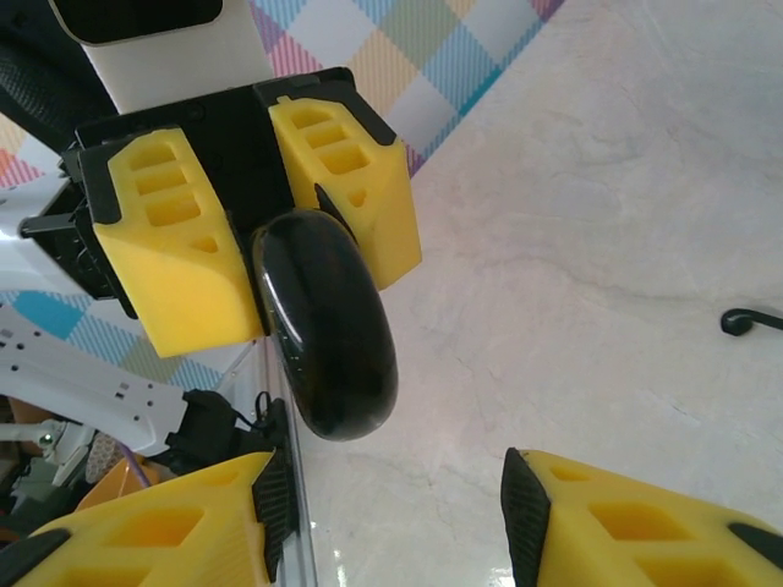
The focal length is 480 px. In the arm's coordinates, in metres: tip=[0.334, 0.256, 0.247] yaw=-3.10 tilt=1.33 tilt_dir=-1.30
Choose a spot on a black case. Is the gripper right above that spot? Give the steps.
Black case: pixel (328, 324)
Going straight down, the gripper lands: below the image
Offset right in the image ≈ 0.012 m
Offset up in the image ≈ 0.015 m
Image right, in the arm's axes = (cos(yaw), sin(yaw)) = (cos(-3.10), sin(-3.10)) = (-0.999, -0.042)
Image up, in the arm's axes = (-sin(yaw), cos(yaw)) = (0.042, -0.999)
Move = offset right × image right + offset up × image up = 0.012 × (-0.999, -0.042) + 0.015 × (0.042, -0.999) = (-0.011, -0.015) m
Target = tip + move = (0.334, 0.256) + (-0.011, -0.015) = (0.323, 0.241) m
Length of the move = √((-0.011)² + (-0.015)²) = 0.019 m
Lined up (within 0.02 m)? 0.019 < 0.02, so yes
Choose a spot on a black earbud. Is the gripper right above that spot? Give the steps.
Black earbud: pixel (749, 321)
Going straight down, the gripper lands: below the image
Offset right in the image ≈ 0.072 m
Offset up in the image ≈ 0.143 m
Image right, in the arm's axes = (cos(yaw), sin(yaw)) = (cos(-3.10), sin(-3.10)) = (-0.999, -0.042)
Image up, in the arm's axes = (-sin(yaw), cos(yaw)) = (0.042, -0.999)
Move = offset right × image right + offset up × image up = 0.072 × (-0.999, -0.042) + 0.143 × (0.042, -0.999) = (-0.066, -0.146) m
Target = tip + move = (0.334, 0.256) + (-0.066, -0.146) = (0.268, 0.110) m
Length of the move = √((-0.066)² + (-0.146)²) = 0.160 m
Lined up (within 0.02 m)? 0.160 ≥ 0.02, so no
